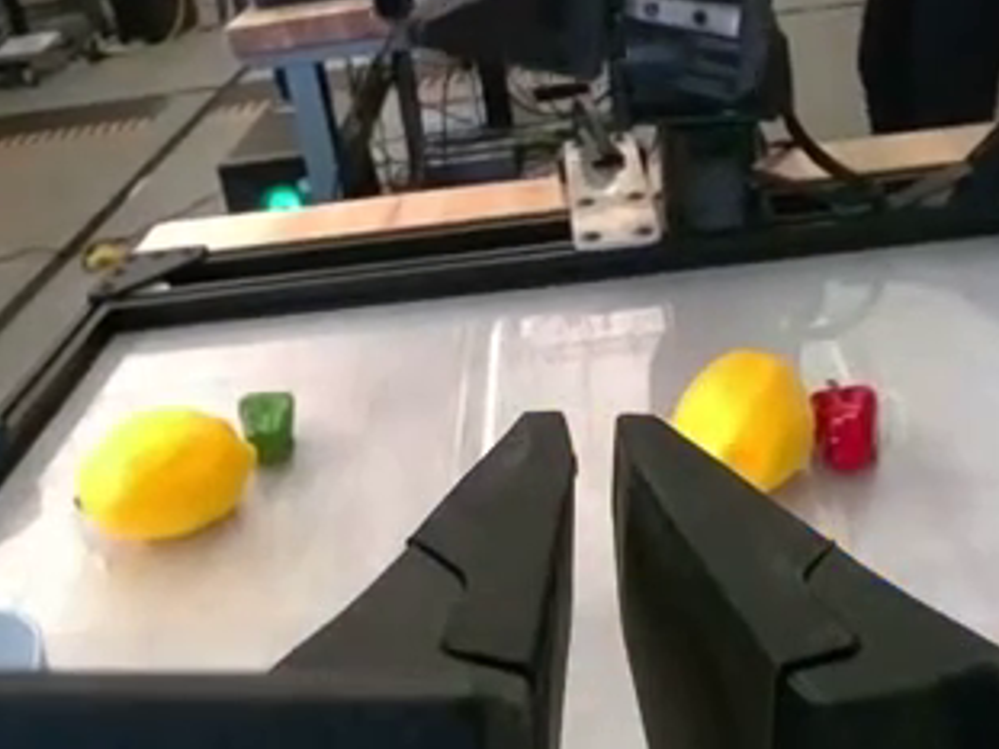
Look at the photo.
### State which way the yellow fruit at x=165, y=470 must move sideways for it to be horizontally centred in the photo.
right

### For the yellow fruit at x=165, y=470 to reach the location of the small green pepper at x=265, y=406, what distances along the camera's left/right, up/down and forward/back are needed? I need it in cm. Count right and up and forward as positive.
+2.6, +1.9, +6.0

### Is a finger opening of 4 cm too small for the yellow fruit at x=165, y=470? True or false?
true

